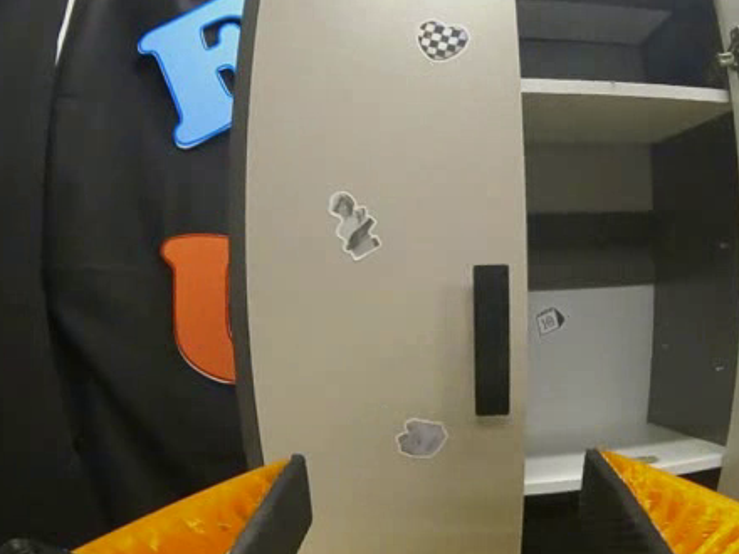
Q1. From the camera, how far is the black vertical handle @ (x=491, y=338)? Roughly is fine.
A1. 17in

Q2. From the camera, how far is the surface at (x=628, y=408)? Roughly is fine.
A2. 28in

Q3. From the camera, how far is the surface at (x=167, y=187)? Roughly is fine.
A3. 36in

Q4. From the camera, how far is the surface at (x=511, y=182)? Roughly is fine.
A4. 18in

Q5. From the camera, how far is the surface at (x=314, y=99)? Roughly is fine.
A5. 18in

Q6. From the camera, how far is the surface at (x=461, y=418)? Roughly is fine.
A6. 18in

